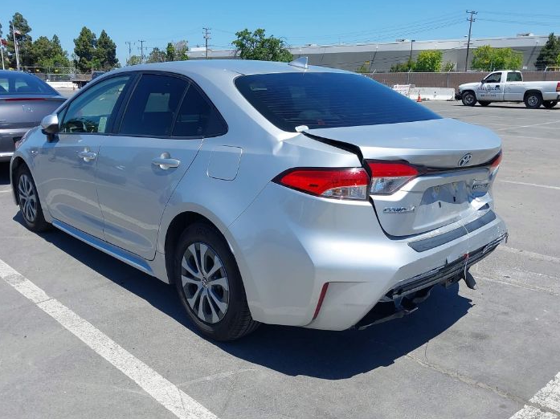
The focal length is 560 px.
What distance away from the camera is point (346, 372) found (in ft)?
10.7

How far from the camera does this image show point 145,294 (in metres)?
4.34

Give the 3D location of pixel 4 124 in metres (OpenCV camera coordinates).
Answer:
(-3.79, -1.16, 7.75)

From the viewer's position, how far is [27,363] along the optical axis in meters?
3.32

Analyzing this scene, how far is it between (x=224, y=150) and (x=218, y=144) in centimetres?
9

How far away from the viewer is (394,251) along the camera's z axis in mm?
2881

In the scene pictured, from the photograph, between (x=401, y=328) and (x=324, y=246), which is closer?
(x=324, y=246)

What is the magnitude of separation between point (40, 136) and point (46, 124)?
484 mm

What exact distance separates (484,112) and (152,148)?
81.1 feet

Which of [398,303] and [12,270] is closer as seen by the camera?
[398,303]

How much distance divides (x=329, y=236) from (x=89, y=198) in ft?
7.98

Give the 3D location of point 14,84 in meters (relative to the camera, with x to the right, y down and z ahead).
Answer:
(-4.10, -1.93, 8.71)

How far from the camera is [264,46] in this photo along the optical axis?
2615 inches

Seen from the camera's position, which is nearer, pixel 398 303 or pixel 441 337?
pixel 398 303

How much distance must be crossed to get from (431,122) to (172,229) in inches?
71.8

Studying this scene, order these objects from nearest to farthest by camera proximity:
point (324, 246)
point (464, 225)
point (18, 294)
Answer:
point (324, 246)
point (464, 225)
point (18, 294)

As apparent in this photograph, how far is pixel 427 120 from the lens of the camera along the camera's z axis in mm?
3754

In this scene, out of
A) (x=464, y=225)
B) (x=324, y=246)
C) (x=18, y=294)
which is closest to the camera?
(x=324, y=246)

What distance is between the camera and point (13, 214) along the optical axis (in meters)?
6.64

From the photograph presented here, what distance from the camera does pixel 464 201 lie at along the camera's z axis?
3.39m

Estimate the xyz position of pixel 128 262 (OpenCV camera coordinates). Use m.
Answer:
(-1.11, 0.39, 4.12)

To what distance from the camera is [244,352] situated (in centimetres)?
347

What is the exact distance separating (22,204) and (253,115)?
12.3ft
